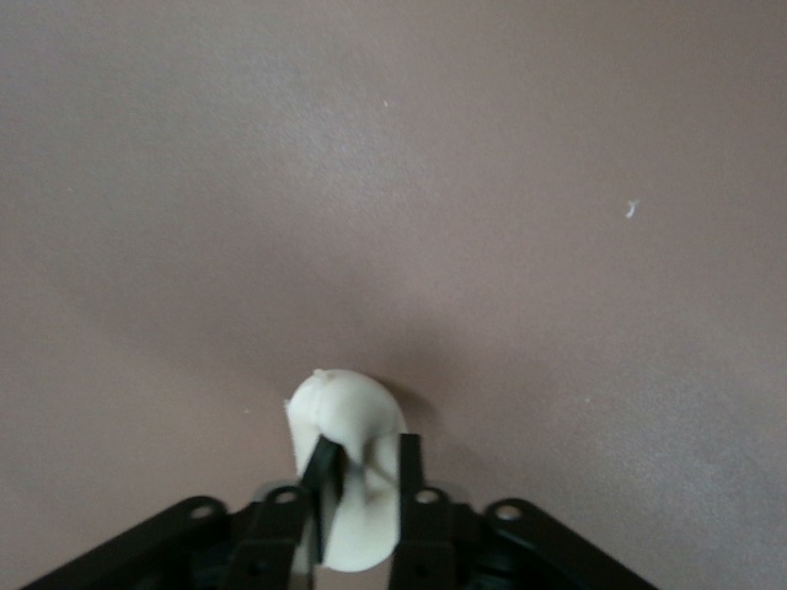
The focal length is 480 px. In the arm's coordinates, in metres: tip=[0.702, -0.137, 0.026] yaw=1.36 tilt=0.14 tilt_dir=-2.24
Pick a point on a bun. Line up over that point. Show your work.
Bun: pixel (347, 424)
Going straight down, the gripper lands at: (367, 480)
Offset right in the image ≈ -0.003 m
Offset up in the image ≈ 0.023 m
Image right, in the arm's axes = (cos(yaw), sin(yaw)) = (cos(1.36), sin(1.36)) = (0.209, 0.978)
Image up, in the arm's axes = (-sin(yaw), cos(yaw)) = (-0.978, 0.209)
Move = offset right × image right + offset up × image up = -0.003 × (0.209, 0.978) + 0.023 × (-0.978, 0.209) = (-0.023, 0.002) m
Target = tip + move = (0.702, -0.137) + (-0.023, 0.002) = (0.679, -0.135) m
Distance to move = √((-0.023)² + 0.002²) = 0.023 m
Already lined up (within 0.02 m)? 0.023 ≥ 0.02, so no
